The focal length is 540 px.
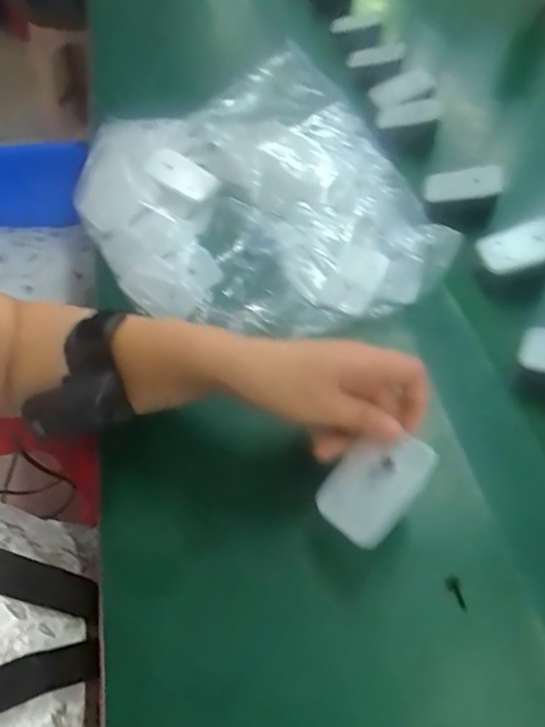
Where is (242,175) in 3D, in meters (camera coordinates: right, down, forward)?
(-0.029, -0.177, 0.514)

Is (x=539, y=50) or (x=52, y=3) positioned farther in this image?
(x=52, y=3)

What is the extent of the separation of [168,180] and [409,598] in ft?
1.32

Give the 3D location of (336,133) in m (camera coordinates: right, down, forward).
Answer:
(0.061, -0.220, 0.521)

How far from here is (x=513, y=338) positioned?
40.7 centimetres

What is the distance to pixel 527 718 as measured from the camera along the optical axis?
285 millimetres

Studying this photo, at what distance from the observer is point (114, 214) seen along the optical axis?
1.513ft

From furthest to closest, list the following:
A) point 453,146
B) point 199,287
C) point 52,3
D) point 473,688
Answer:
point 52,3 → point 453,146 → point 199,287 → point 473,688

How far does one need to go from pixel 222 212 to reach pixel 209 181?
0.04 meters

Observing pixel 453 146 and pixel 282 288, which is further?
pixel 453 146

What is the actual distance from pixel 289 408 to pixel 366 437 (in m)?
0.05

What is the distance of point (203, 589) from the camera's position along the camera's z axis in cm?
33.7

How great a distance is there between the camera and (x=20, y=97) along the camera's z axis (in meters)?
1.51

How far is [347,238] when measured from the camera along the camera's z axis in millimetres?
473

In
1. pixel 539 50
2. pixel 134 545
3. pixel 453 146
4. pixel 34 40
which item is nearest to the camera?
pixel 134 545

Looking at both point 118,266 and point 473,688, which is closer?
point 473,688

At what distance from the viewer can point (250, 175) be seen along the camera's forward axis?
0.51 m

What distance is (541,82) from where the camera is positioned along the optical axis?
75.8cm

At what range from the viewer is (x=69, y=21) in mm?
1239

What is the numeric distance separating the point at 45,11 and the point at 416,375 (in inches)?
54.89

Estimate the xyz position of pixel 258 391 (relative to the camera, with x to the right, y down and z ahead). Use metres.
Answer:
(-0.008, 0.016, 0.309)

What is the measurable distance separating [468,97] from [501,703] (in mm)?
998

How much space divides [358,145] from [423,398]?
0.31m
